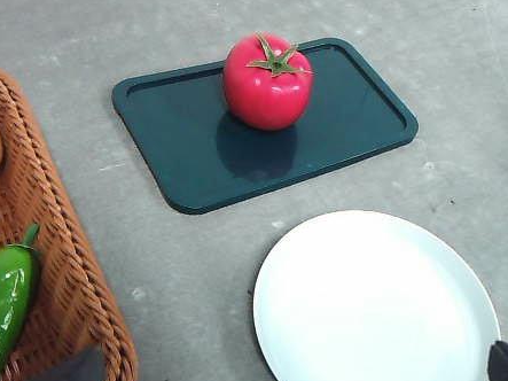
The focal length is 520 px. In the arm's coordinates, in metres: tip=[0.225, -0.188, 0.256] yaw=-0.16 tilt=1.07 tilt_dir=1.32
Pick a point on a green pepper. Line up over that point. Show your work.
Green pepper: at (8, 284)
Going straight down, the gripper lands: below the picture
Gap right in the picture ~ -0.151 m
Gap up in the picture ~ 0.126 m
Picture right, in the arm's axes = (cos(yaw), sin(yaw)) = (cos(-0.16), sin(-0.16)) = (0.987, -0.159)
Picture up, in the arm's axes = (-sin(yaw), cos(yaw)) = (0.159, 0.987)
Move = gap right * picture right + gap up * picture up = -0.151 * (0.987, -0.159) + 0.126 * (0.159, 0.987) = (-0.129, 0.148) m
New position = tip + move = (0.225, -0.188) + (-0.129, 0.148) = (0.096, -0.040) m
Distance to move = sqrt((-0.129)**2 + 0.148**2) = 0.196 m
Lined up before the move (within 0.02 m)? 0.196 >= 0.02, so no
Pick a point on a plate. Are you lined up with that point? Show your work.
Plate: at (377, 327)
Going straight down, the gripper lands: below the picture
Gap right in the picture ~ 0.095 m
Gap up in the picture ~ 0.142 m
Picture right, in the arm's axes = (cos(yaw), sin(yaw)) = (cos(-0.16), sin(-0.16)) = (0.987, -0.159)
Picture up, in the arm's axes = (-sin(yaw), cos(yaw)) = (0.159, 0.987)
Move = gap right * picture right + gap up * picture up = 0.095 * (0.987, -0.159) + 0.142 * (0.159, 0.987) = (0.116, 0.125) m
New position = tip + move = (0.225, -0.188) + (0.116, 0.125) = (0.341, -0.063) m
Distance to move = sqrt(0.116**2 + 0.125**2) = 0.171 m
Lined up (within 0.02 m)? 0.171 >= 0.02, so no
